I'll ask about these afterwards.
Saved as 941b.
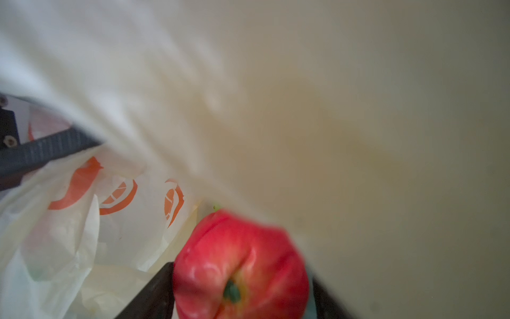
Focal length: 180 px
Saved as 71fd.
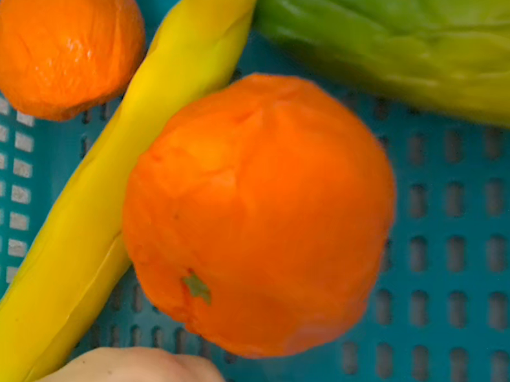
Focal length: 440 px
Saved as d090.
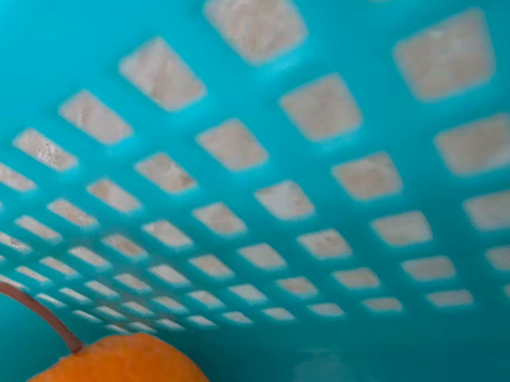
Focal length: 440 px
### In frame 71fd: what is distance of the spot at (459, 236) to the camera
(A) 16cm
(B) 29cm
(A)

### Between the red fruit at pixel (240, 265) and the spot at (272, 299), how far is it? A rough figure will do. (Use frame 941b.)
2cm

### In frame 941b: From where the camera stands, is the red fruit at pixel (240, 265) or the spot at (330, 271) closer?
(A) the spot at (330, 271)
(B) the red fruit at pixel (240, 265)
(B)

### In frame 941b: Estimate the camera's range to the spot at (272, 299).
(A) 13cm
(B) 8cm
(B)

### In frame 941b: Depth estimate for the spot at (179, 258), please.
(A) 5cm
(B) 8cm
(B)

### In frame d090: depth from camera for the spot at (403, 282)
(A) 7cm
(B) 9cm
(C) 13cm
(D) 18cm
(B)

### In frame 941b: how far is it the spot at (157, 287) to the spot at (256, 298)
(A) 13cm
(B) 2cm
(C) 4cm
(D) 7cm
(C)

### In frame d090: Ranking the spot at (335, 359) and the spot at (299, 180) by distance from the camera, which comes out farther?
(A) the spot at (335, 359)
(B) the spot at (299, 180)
(A)

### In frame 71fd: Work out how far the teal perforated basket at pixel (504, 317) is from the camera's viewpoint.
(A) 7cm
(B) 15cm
(B)

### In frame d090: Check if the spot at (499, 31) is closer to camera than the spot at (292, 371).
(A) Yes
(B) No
(A)

